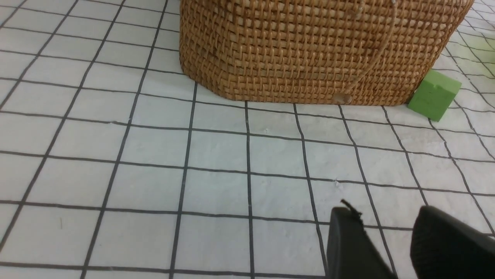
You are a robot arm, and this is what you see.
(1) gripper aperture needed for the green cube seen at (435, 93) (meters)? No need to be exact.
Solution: About 0.03 meters, judging by the image.
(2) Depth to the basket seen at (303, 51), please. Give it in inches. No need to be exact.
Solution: The depth is 12 inches.
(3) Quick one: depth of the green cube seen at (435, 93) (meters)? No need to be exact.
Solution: It's 0.35 meters away.
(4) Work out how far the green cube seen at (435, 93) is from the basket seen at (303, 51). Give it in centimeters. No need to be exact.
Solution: About 15 centimeters.
